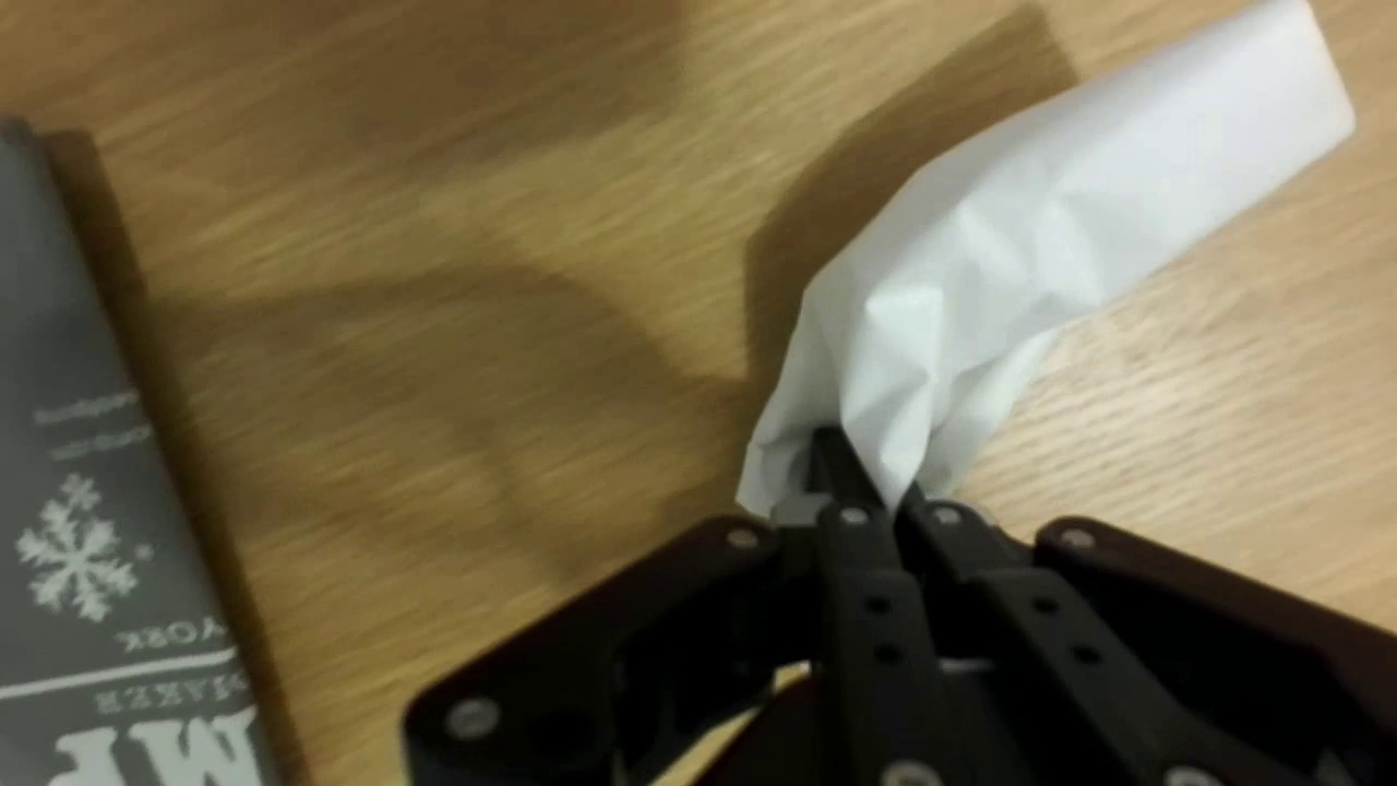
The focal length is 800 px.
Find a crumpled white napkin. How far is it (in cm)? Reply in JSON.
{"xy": [1016, 236], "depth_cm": 12.8}
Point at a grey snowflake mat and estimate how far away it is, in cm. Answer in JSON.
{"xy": [99, 525], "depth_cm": 15.3}
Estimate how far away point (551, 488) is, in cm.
17.4
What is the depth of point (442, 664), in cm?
18.3
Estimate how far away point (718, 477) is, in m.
0.175
